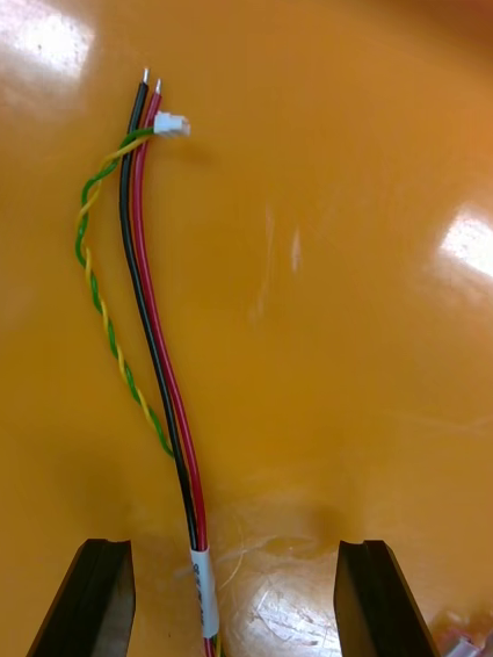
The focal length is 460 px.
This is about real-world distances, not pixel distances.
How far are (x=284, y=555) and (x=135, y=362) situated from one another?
6.0cm

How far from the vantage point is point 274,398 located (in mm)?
103

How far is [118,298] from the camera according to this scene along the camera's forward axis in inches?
3.86

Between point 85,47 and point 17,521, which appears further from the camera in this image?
point 17,521

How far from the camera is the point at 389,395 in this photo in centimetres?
10.3

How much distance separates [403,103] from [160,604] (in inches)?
5.03

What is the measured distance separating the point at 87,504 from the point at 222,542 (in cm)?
3.4

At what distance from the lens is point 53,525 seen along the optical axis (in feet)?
0.357

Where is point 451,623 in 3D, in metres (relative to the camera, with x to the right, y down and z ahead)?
(0.052, 0.075, 0.116)

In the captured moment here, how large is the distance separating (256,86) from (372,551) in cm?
9.7

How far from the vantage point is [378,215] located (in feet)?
0.314

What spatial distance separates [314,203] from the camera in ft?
0.311

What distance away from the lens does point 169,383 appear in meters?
0.101

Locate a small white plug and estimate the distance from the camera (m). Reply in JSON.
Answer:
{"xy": [173, 124], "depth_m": 0.084}

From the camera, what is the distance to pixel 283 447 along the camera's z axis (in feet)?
0.346

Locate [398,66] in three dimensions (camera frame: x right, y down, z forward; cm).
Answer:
(3.0, -5.1, 9.0)

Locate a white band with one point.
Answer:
(204, 593)
